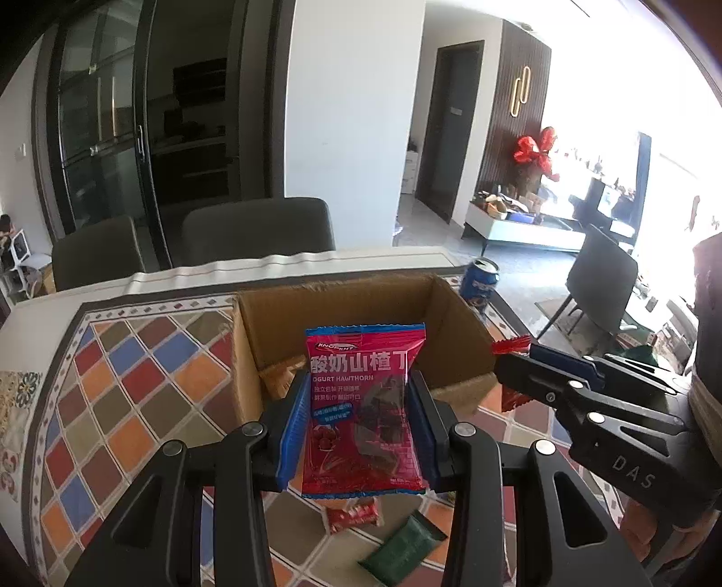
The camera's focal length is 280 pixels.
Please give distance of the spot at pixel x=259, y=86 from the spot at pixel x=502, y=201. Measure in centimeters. 203.7
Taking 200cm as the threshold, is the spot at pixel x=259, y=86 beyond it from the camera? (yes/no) No.
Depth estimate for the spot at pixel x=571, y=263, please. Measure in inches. 98.6
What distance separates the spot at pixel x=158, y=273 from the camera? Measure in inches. 20.6
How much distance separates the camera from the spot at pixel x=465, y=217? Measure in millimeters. 2399
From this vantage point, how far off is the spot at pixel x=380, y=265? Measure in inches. 24.2
